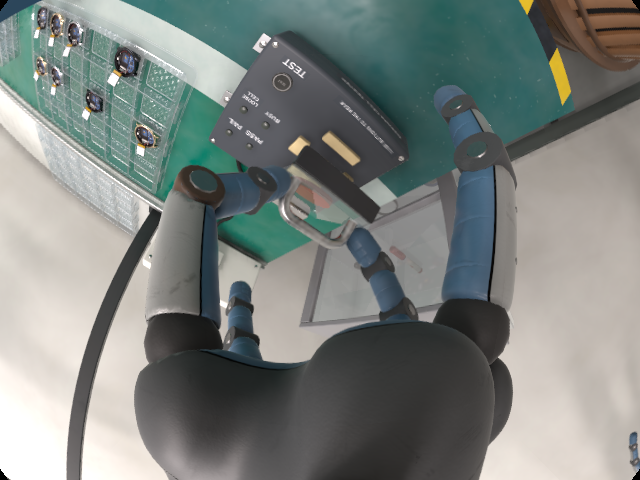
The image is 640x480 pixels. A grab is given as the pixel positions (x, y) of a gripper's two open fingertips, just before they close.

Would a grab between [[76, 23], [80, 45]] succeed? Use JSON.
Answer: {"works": false, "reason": "too_narrow"}

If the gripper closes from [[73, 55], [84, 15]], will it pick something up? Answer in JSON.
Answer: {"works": true}

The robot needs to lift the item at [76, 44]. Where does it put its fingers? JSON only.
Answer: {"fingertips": [[75, 13], [82, 54]]}

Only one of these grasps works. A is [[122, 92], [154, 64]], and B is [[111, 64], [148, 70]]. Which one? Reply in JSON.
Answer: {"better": "B", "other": "slips"}

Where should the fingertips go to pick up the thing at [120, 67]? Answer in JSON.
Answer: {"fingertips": [[121, 37], [138, 83]]}

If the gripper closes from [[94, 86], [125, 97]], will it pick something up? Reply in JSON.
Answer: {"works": false, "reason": "finger_hits_object"}

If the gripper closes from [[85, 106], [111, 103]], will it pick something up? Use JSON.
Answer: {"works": true}

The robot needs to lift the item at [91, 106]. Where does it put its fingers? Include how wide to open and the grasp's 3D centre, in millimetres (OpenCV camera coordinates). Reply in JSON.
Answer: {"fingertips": [[90, 83], [97, 116]], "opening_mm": 65, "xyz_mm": [-360, -222, 205]}

